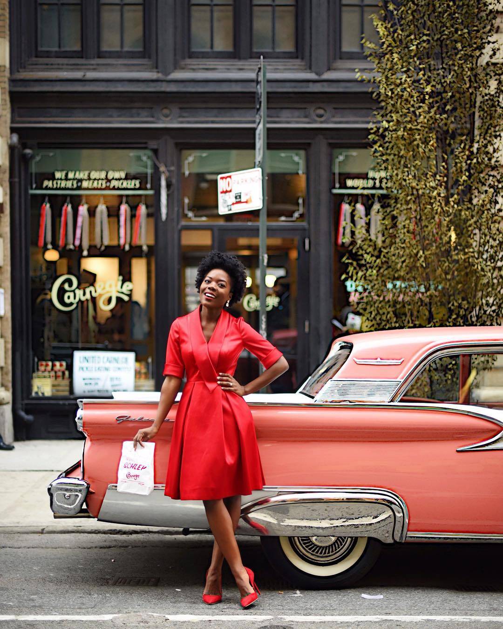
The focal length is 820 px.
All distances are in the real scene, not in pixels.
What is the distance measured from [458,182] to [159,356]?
4.71 m

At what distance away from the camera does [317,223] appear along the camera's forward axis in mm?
11047

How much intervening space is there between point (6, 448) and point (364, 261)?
201 inches

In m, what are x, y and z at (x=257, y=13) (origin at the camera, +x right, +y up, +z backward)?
(0.09, 4.16, -11.34)

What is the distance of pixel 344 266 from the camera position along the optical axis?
36.4 ft

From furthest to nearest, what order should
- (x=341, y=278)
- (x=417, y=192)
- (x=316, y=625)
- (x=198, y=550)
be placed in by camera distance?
1. (x=341, y=278)
2. (x=417, y=192)
3. (x=198, y=550)
4. (x=316, y=625)

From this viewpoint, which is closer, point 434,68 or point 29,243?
point 434,68

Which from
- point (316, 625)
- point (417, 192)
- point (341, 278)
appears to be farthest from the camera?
point (341, 278)

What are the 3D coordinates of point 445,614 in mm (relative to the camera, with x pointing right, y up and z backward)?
(1139, -1767, -4820)

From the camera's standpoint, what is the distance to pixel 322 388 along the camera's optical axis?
17.7 feet

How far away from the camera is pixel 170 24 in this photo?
1108cm

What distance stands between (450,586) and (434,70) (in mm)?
5202

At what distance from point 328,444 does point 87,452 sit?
1517 mm

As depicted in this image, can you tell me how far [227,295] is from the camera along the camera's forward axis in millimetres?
5102

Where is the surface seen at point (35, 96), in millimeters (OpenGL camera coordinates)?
(-2911, 2929, -11016)

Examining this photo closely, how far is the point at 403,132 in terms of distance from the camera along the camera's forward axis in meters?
7.95

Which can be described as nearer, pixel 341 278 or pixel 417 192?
pixel 417 192

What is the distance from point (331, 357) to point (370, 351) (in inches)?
22.6

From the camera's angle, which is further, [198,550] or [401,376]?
[198,550]

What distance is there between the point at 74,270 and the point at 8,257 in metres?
0.87

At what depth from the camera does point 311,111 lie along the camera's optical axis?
11102 millimetres

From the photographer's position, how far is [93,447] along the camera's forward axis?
5.16 meters

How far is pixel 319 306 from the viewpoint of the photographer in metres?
11.1
